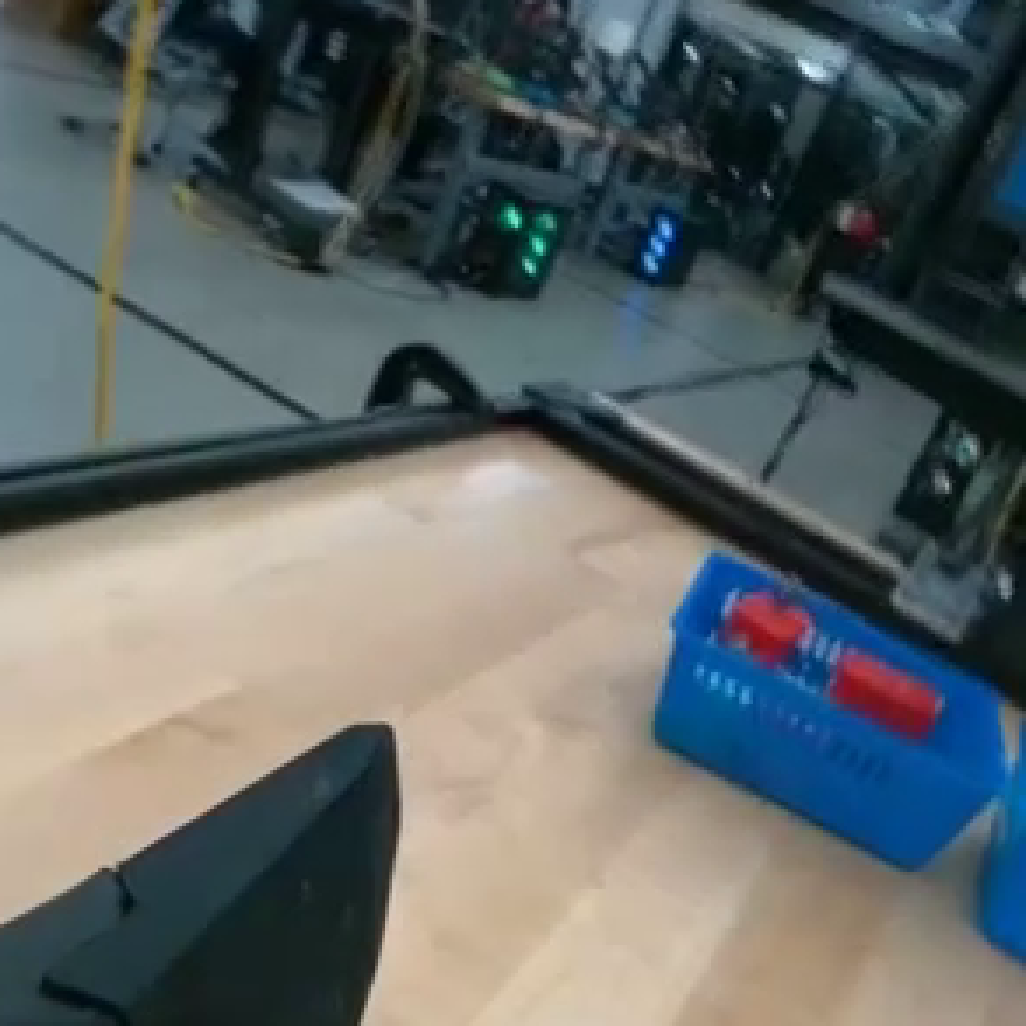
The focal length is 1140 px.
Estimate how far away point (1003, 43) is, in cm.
108.2
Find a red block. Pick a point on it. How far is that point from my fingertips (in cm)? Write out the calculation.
Where the fingertips would meet: at (713, 760), depth ≈ 11.0 cm
Red block: at (873, 688), depth ≈ 48.5 cm
Ahead = object depth − fingertip depth = 48.5 − 11.0 = 37.5 cm
Right of the fingertips ≈ 10.3 cm
Down from the fingertips ≈ 3.5 cm
Total distance = √(ahead² + right² + down²) = √(37.5² + 10.3² + 3.5²) = 39.0 cm
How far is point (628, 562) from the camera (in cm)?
65.9
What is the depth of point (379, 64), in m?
4.448
